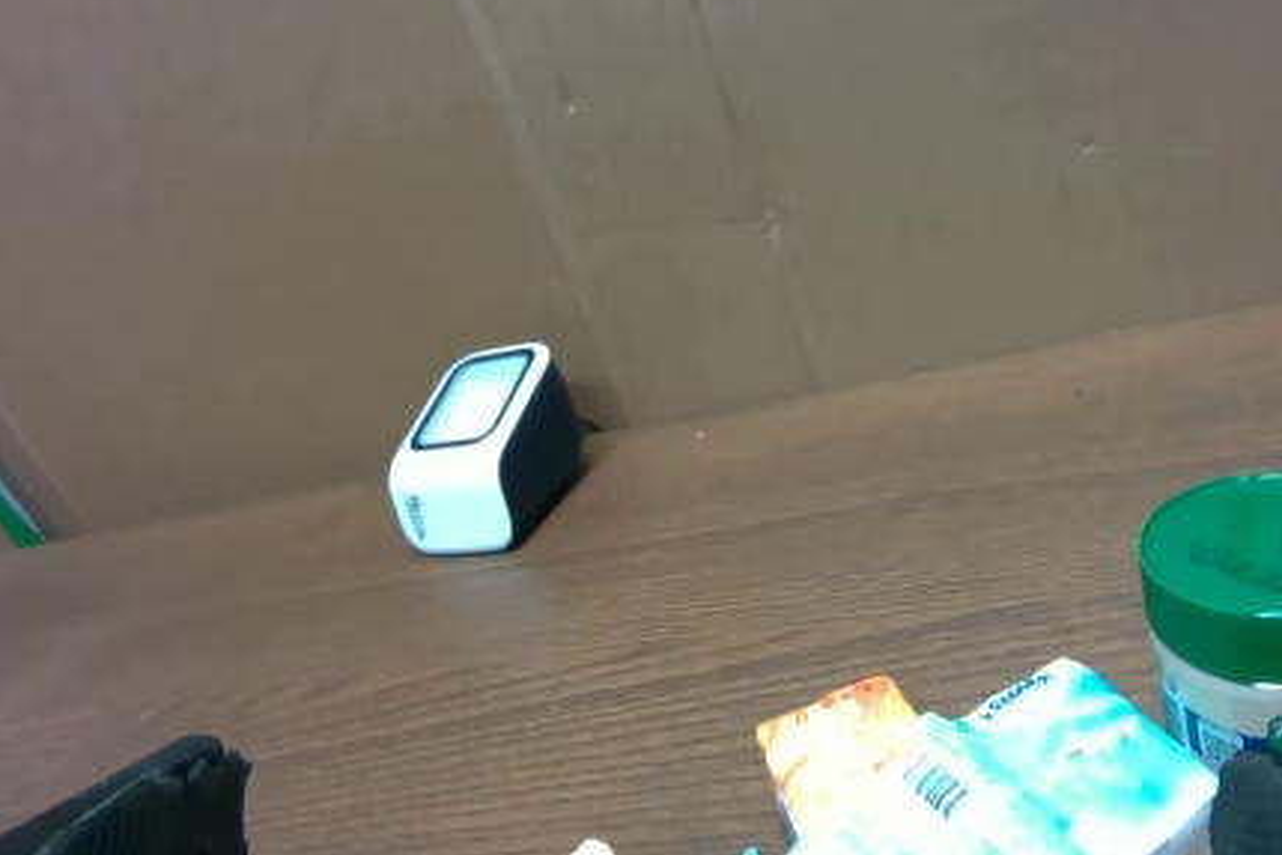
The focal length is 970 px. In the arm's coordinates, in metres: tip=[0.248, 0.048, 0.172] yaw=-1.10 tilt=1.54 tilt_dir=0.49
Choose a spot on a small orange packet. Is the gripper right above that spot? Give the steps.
Small orange packet: pixel (845, 746)
Where the gripper would land: below the picture
Error right in the picture ≈ -0.018 m
Error up in the picture ≈ 0.157 m
Picture right, in the arm's axes = (cos(yaw), sin(yaw)) = (cos(-1.10), sin(-1.10)) = (0.454, -0.891)
Picture up, in the arm's axes = (-sin(yaw), cos(yaw)) = (0.891, 0.454)
Move = error right × picture right + error up × picture up = -0.018 × (0.454, -0.891) + 0.157 × (0.891, 0.454) = (0.132, 0.087) m
New position = tip + move = (0.248, 0.048) + (0.132, 0.087) = (0.380, 0.135) m
Length of the move = √(0.132² + 0.087²) = 0.158 m
Lined up (within 0.02 m)? 0.158 ≥ 0.02, so no
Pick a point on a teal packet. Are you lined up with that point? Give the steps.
Teal packet: pixel (1003, 829)
Where the gripper would land: below the picture
Error right in the picture ≈ 0.023 m
Error up in the picture ≈ 0.113 m
Picture right, in the arm's axes = (cos(yaw), sin(yaw)) = (cos(-1.10), sin(-1.10)) = (0.454, -0.891)
Picture up, in the arm's axes = (-sin(yaw), cos(yaw)) = (0.891, 0.454)
Move = error right × picture right + error up × picture up = 0.023 × (0.454, -0.891) + 0.113 × (0.891, 0.454) = (0.111, 0.031) m
New position = tip + move = (0.248, 0.048) + (0.111, 0.031) = (0.359, 0.079) m
Length of the move = √(0.111² + 0.031²) = 0.115 m
Lined up (within 0.02 m)? 0.115 ≥ 0.02, so no
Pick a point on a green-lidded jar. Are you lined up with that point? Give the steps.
Green-lidded jar: pixel (1274, 630)
Where the gripper would land: below the picture
Error right in the picture ≈ 0.099 m
Error up in the picture ≈ 0.121 m
Picture right, in the arm's axes = (cos(yaw), sin(yaw)) = (cos(-1.10), sin(-1.10)) = (0.454, -0.891)
Picture up, in the arm's axes = (-sin(yaw), cos(yaw)) = (0.891, 0.454)
Move = error right × picture right + error up × picture up = 0.099 × (0.454, -0.891) + 0.121 × (0.891, 0.454) = (0.153, -0.033) m
New position = tip + move = (0.248, 0.048) + (0.153, -0.033) = (0.401, 0.015) m
Length of the move = √(0.153² + (-0.033)²) = 0.157 m
Lined up (within 0.02 m)? 0.157 ≥ 0.02, so no
